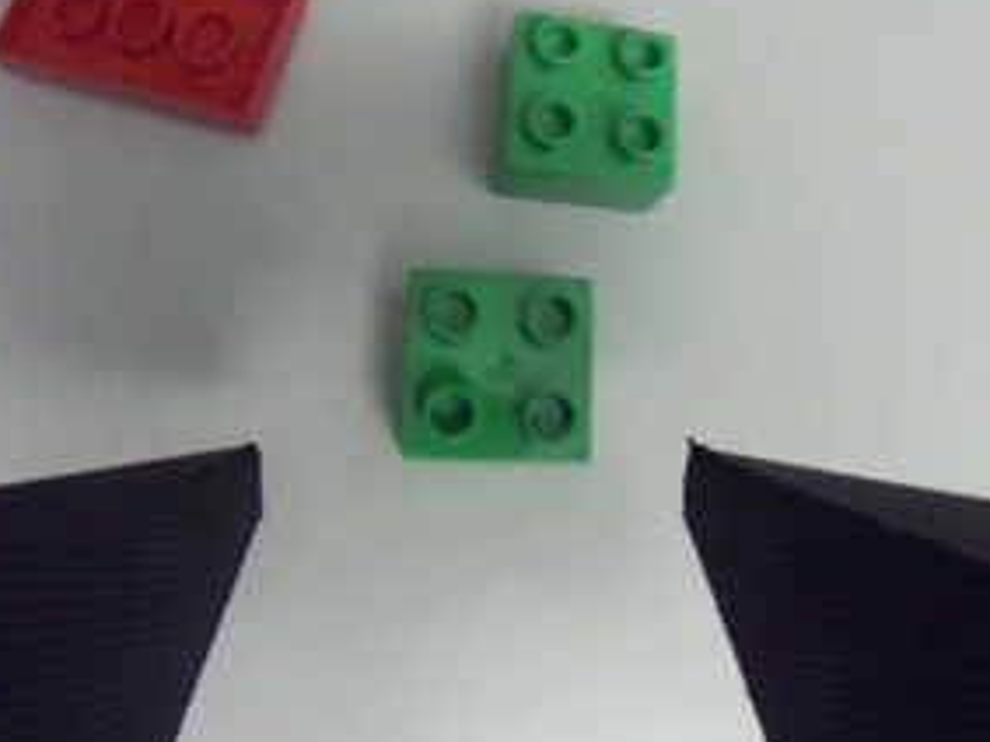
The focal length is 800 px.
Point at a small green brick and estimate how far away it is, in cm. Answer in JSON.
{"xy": [498, 358], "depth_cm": 12.9}
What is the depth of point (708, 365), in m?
0.153
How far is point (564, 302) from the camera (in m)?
0.131
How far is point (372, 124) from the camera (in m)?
0.156
